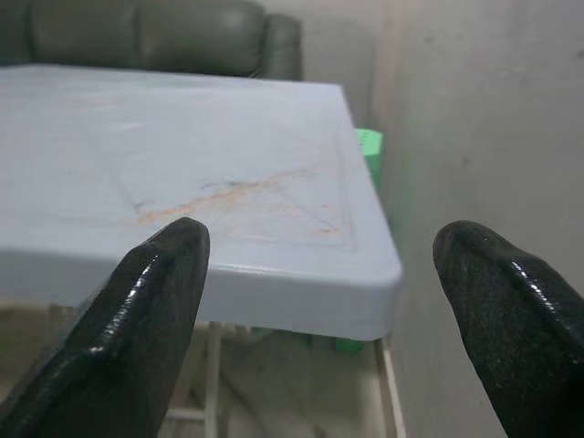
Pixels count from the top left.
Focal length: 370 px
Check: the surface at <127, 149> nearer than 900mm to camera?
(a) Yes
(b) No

a

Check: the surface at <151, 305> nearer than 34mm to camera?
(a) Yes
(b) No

b

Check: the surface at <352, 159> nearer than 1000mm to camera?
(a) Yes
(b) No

a

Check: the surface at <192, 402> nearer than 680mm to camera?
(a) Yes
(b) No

b

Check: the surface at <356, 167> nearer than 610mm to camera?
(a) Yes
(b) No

a

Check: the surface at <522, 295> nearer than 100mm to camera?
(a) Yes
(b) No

a

